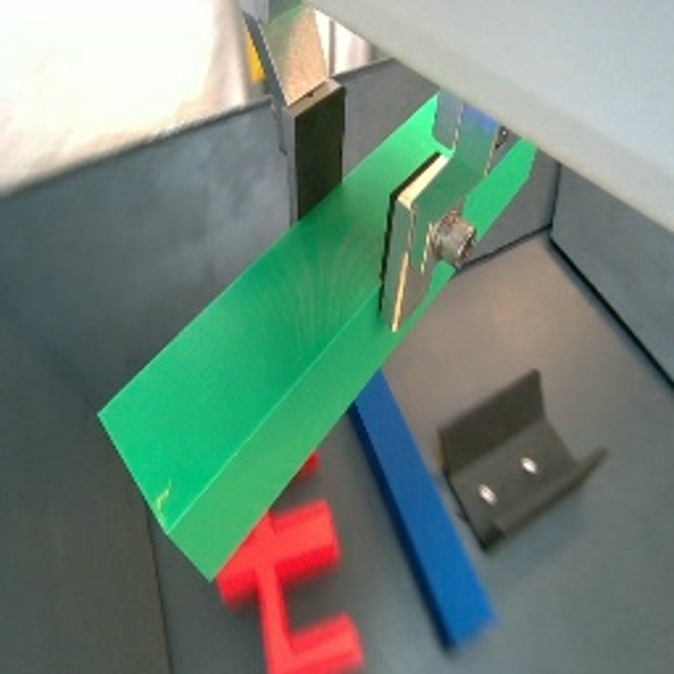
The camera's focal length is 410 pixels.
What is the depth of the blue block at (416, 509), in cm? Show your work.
True size: about 4.2 cm
Edge pixels: (395, 518), (442, 499)
Size in the image = sqrt((442 - 395)^2 + (518 - 499)^2) = 51 px
Depth = focal length * true size / size in the image = 410 * 4.2 / 51 = 33.8 cm
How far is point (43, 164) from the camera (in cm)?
42.3
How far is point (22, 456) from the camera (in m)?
0.331
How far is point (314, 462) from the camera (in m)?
0.414
